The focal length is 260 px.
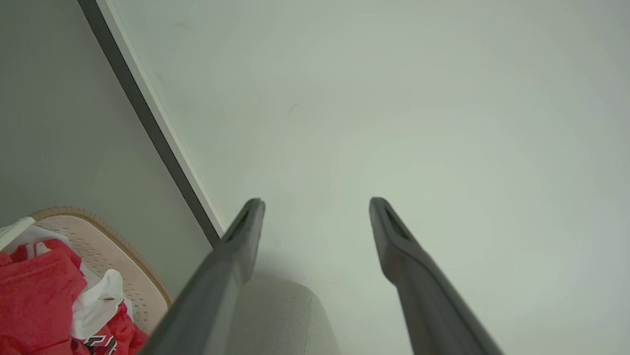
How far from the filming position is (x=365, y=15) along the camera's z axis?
1.550ft

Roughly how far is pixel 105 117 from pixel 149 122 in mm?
96

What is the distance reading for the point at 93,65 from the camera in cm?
51.4

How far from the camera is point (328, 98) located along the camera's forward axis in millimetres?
552

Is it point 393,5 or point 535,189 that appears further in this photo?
point 535,189

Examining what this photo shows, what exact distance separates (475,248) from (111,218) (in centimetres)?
90.1

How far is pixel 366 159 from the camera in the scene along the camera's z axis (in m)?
0.616

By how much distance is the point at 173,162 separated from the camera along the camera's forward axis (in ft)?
2.182

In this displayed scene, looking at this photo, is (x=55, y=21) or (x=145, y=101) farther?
(x=145, y=101)

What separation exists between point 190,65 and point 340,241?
22.99 inches

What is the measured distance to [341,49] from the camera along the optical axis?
1.652 ft

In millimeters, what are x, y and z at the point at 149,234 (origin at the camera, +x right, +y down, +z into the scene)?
(-388, 133, 586)

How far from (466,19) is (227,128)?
527 mm

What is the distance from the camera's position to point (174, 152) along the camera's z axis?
0.641m

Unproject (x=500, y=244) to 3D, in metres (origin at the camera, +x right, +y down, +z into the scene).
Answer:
(0.513, 0.186, 0.705)

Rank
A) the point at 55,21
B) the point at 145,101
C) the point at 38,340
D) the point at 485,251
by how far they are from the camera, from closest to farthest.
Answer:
1. the point at 38,340
2. the point at 55,21
3. the point at 145,101
4. the point at 485,251

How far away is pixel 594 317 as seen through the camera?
809 millimetres

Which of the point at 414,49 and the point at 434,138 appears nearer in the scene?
the point at 414,49

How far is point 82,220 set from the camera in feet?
1.059

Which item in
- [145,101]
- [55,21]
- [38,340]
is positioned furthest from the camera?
[145,101]

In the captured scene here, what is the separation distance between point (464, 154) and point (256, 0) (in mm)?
536

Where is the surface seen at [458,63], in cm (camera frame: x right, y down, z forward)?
(27.5, -21.9, 49.8)

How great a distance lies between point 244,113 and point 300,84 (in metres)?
0.144
